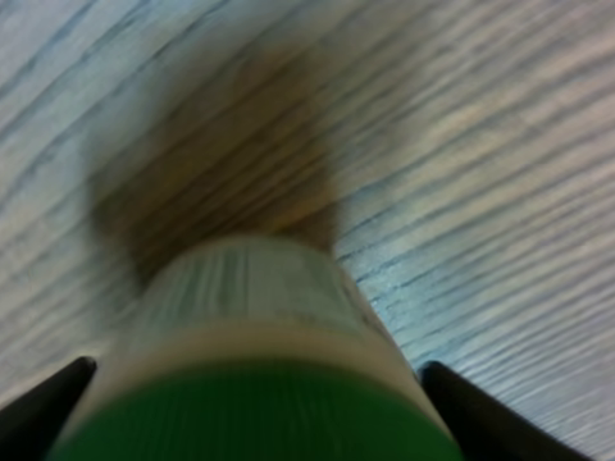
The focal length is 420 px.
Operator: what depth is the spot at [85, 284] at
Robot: around 12.0 cm
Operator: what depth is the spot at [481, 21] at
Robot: around 10.9 cm
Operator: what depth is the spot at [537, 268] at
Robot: around 14.2 cm
